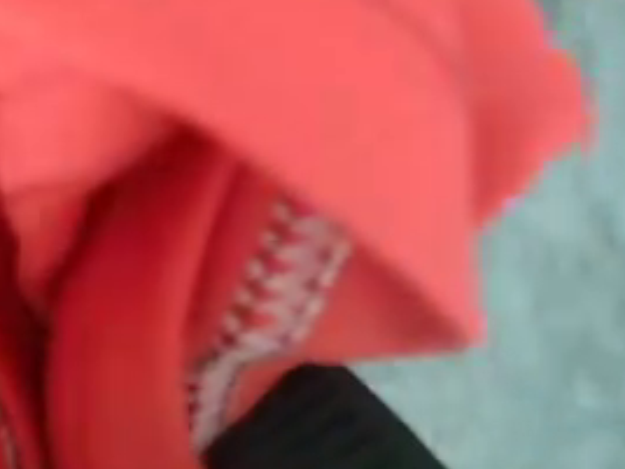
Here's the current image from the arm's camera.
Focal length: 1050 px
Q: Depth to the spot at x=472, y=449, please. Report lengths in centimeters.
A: Depth: 20.0cm.
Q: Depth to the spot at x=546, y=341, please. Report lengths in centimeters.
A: Depth: 18.3cm.
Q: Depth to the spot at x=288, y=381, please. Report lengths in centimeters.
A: Depth: 11.0cm.
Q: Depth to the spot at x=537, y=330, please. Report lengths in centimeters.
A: Depth: 18.1cm.
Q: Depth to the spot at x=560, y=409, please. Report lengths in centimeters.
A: Depth: 19.4cm.
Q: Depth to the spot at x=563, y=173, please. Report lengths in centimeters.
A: Depth: 16.0cm.
